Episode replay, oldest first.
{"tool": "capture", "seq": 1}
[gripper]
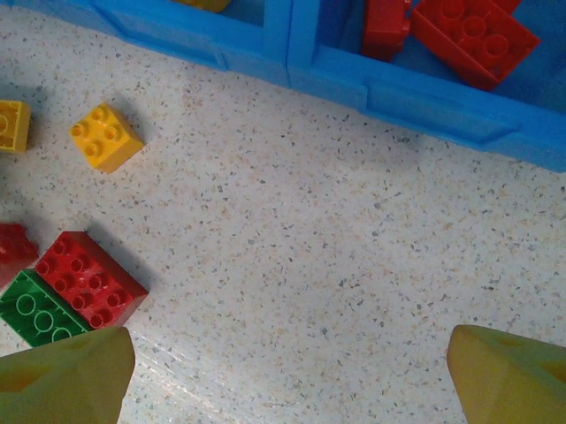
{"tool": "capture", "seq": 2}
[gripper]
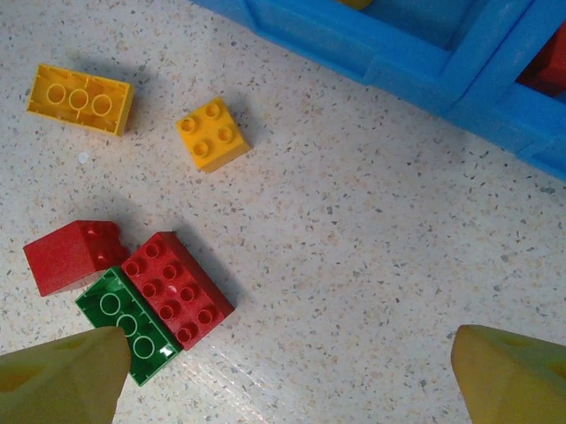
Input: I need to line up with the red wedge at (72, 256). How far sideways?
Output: left by 0.122 m
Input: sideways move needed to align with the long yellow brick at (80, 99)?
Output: left by 0.128 m
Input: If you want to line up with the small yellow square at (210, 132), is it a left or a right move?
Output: left
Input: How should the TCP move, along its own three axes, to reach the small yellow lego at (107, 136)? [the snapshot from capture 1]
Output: left by 0.112 m, then up by 0.022 m, then forward by 0.145 m
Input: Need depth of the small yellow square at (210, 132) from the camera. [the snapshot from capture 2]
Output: 0.198 m
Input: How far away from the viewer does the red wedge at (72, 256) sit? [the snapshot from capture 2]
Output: 0.194 m
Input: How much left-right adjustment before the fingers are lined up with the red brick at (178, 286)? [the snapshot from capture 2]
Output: left by 0.062 m
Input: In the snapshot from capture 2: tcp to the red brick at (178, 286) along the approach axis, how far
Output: 0.091 m
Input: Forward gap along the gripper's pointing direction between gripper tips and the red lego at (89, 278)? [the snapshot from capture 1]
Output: 0.101 m
